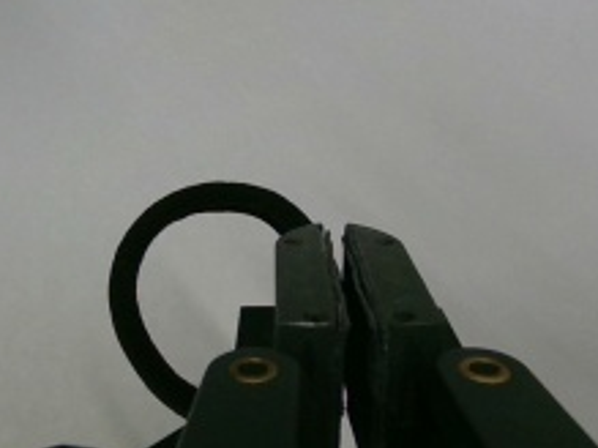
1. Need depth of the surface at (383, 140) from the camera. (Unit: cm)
21.8 centimeters
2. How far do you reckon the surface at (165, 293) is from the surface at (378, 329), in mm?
118 millimeters
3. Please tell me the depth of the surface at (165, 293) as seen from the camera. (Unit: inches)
7.2 inches
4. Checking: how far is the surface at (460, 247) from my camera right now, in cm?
19.7 centimeters
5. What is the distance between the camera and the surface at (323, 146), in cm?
21.5 centimeters
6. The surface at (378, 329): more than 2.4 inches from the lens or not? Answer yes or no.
Yes
